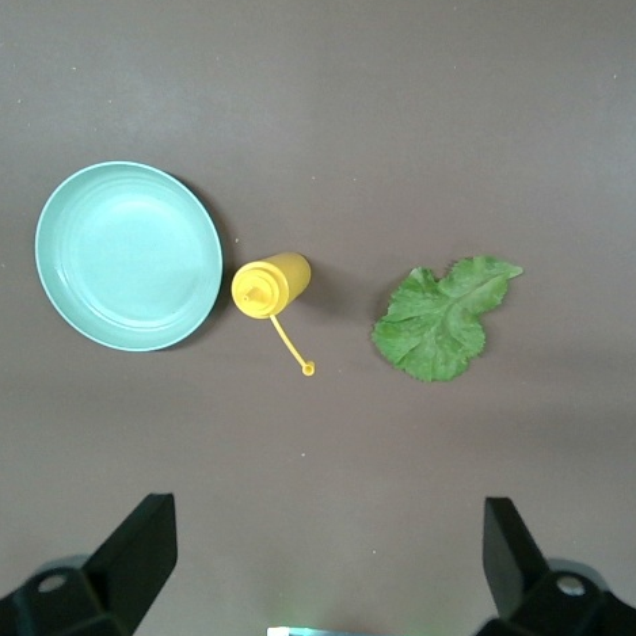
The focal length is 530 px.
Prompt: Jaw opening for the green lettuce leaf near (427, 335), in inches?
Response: 3.9 in

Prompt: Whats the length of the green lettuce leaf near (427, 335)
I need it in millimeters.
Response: 142 mm

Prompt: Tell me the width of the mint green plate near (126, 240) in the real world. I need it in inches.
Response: 7.8 in

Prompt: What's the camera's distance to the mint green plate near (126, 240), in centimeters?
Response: 56.1 cm

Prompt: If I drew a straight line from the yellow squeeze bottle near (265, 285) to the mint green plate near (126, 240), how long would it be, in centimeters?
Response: 23.6 cm

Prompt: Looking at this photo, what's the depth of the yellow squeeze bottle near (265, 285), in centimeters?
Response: 41.7 cm

